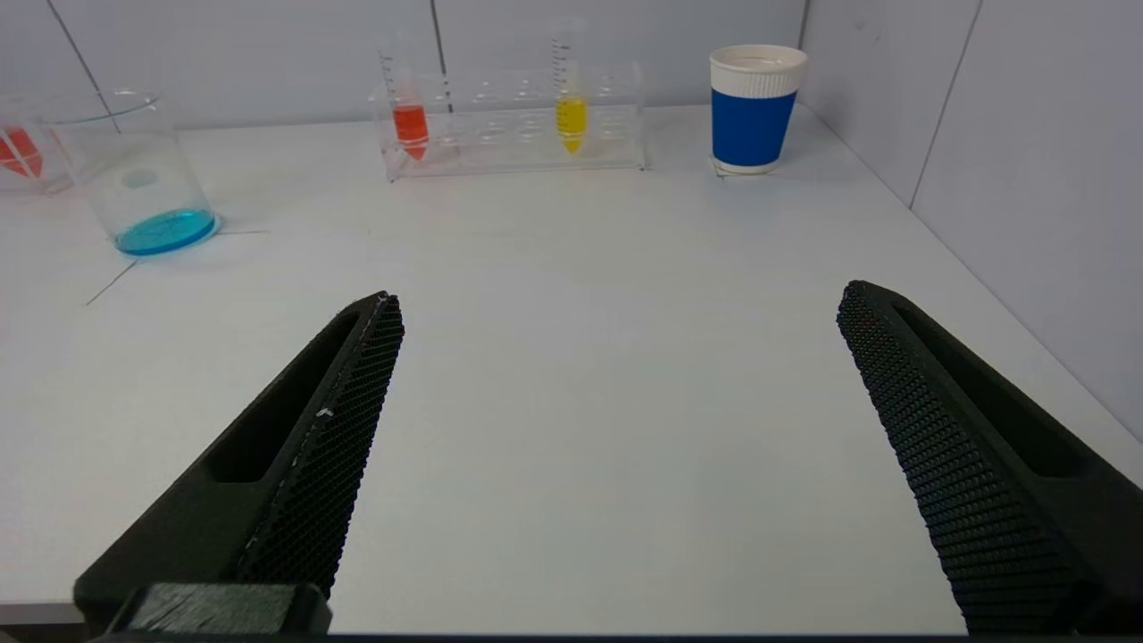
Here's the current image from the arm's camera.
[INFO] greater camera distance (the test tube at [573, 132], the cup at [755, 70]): The test tube
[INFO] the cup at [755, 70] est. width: 6.3cm
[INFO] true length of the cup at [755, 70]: 10.8cm
